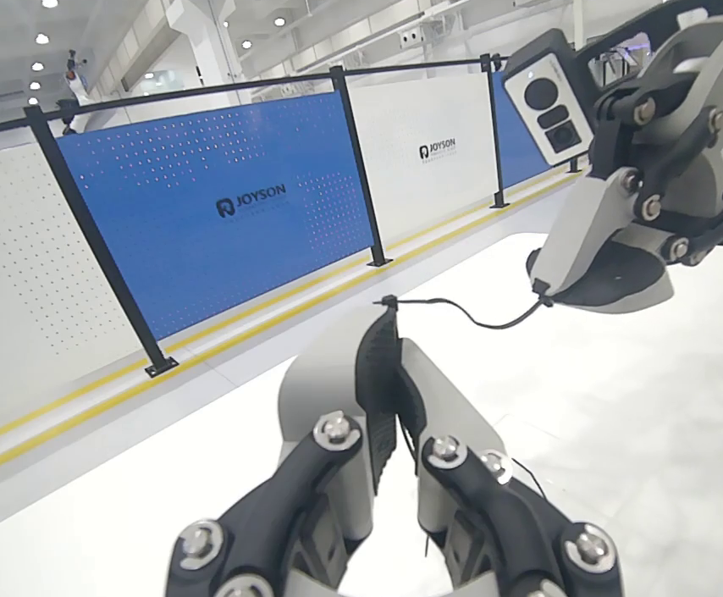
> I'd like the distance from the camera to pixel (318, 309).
232 cm.
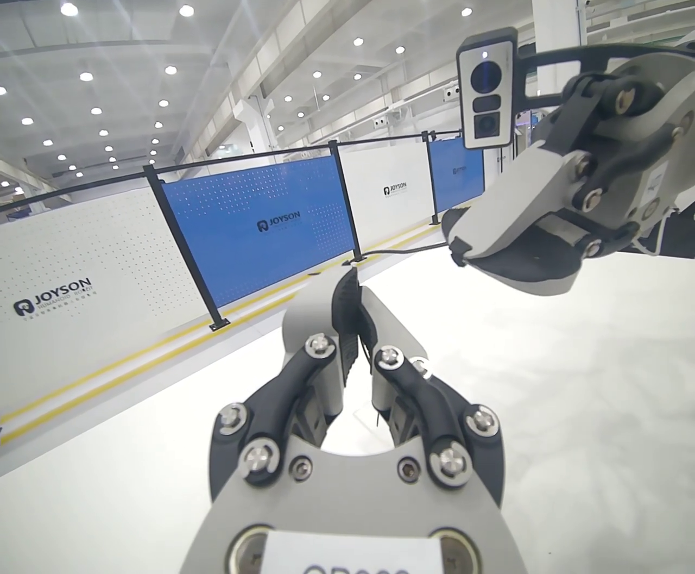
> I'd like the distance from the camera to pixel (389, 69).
497 cm.
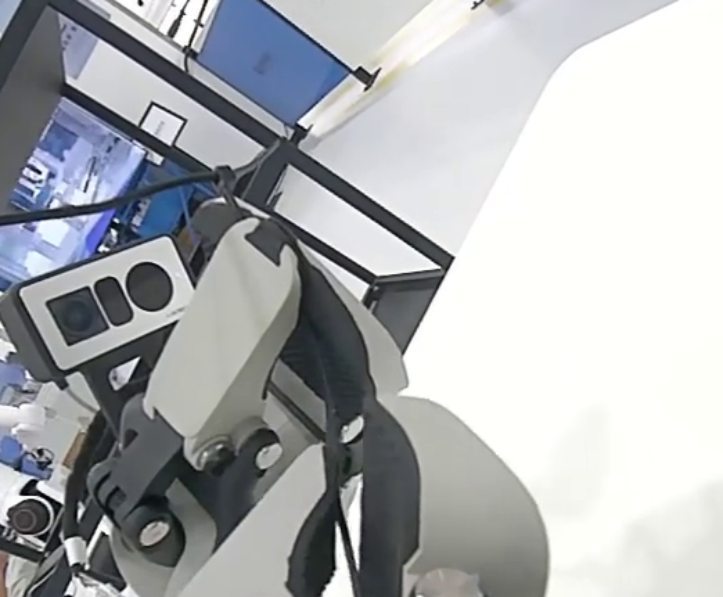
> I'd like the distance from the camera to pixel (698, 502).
28 cm.
